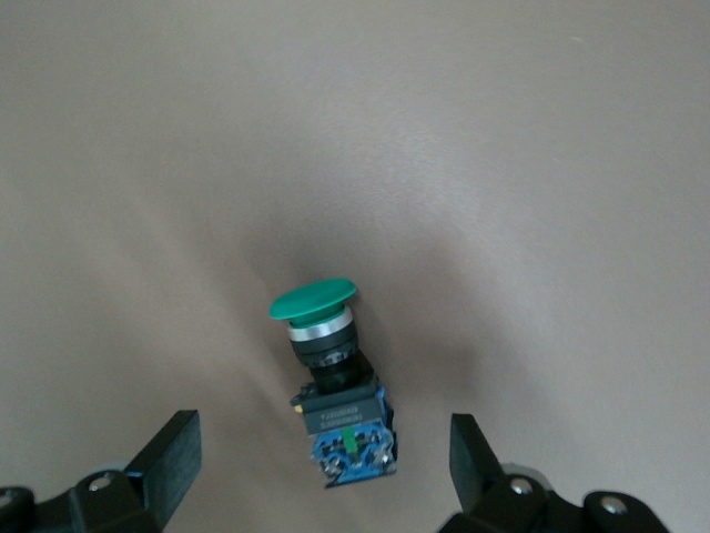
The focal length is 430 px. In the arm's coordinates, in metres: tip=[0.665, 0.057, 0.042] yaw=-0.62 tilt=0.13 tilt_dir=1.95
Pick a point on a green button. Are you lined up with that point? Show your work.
Green button: pixel (312, 304)
Spot straight below the gripper: (335, 410)
Error right in the image ≈ -0.008 m
Error up in the image ≈ 0.045 m
Image right, in the arm's axes = (cos(yaw), sin(yaw)) = (cos(-0.62), sin(-0.62)) = (0.814, -0.581)
Image up, in the arm's axes = (-sin(yaw), cos(yaw)) = (0.581, 0.814)
Move = error right × image right + error up × image up = -0.008 × (0.814, -0.581) + 0.045 × (0.581, 0.814) = (0.020, 0.041) m
New position = tip + move = (0.665, 0.057) + (0.020, 0.041) = (0.685, 0.098) m
Length of the move = √(0.020² + 0.041²) = 0.046 m
Lined up (within 0.02 m)? 0.046 ≥ 0.02, so no
